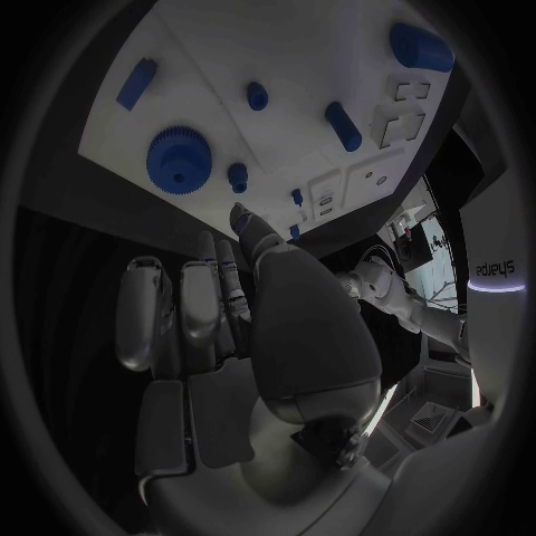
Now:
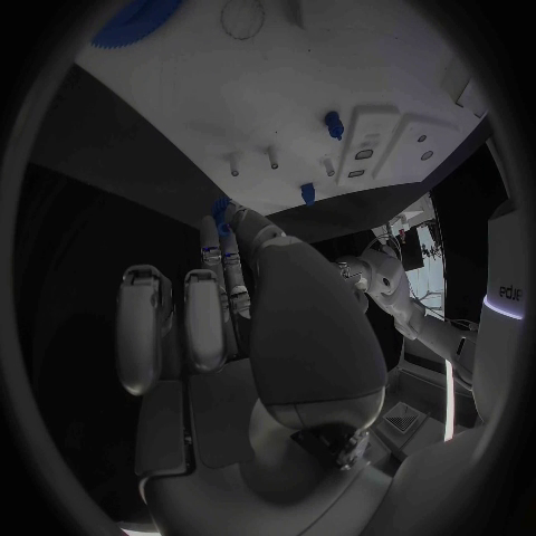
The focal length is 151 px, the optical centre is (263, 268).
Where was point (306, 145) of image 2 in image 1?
[284, 208]
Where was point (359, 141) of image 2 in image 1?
[317, 197]
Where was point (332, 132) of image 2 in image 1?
[295, 201]
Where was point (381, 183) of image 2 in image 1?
[353, 208]
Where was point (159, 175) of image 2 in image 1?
[197, 239]
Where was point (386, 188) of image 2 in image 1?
[361, 208]
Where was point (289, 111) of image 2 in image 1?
[269, 198]
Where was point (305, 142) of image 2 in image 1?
[283, 207]
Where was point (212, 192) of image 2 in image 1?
[230, 243]
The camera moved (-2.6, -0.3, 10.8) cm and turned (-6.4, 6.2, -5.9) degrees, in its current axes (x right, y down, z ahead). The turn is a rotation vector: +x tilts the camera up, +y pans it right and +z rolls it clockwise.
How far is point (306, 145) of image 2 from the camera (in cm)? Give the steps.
In image 1: (284, 208)
Lens distortion: too large to triangulate
Estimated depth: about 13.7 cm
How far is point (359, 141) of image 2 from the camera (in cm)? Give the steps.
In image 1: (317, 197)
Lens distortion: too large to triangulate
Estimated depth: about 12.0 cm
